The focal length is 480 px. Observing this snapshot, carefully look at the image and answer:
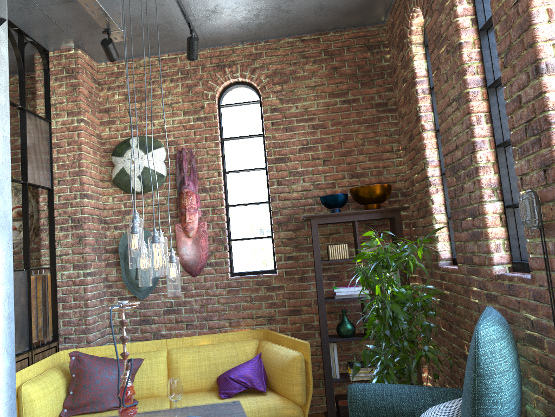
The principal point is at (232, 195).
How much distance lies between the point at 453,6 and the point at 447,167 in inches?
36.5

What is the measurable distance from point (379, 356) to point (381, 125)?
2129 mm

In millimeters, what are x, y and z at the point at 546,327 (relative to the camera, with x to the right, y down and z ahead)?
(1240, 518, 1884)

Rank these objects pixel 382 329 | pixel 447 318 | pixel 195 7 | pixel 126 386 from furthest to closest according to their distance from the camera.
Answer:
pixel 195 7
pixel 447 318
pixel 382 329
pixel 126 386

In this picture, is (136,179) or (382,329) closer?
(382,329)

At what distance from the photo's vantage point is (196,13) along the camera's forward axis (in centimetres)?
379

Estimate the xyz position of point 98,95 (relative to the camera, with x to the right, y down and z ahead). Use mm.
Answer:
(-1261, -946, 4513)

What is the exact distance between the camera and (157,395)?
12.1 feet

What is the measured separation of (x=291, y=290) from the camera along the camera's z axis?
407 centimetres

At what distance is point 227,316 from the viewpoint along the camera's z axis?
4.13 meters

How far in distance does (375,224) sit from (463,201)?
1378 mm

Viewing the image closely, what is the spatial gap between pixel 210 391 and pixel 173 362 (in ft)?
1.18

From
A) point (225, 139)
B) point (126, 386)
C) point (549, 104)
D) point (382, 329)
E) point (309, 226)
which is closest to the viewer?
point (549, 104)

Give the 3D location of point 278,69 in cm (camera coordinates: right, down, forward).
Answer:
(41, -114, 430)

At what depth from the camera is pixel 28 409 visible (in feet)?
9.98

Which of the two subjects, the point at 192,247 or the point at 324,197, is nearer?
the point at 324,197

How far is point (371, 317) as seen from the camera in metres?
2.80

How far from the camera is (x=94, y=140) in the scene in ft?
14.2

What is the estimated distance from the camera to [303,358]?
3.33m

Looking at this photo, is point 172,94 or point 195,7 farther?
point 172,94

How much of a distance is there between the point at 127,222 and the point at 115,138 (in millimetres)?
793

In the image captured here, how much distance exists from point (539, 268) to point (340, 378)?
84.6 inches

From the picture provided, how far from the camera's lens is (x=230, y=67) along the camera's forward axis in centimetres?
437
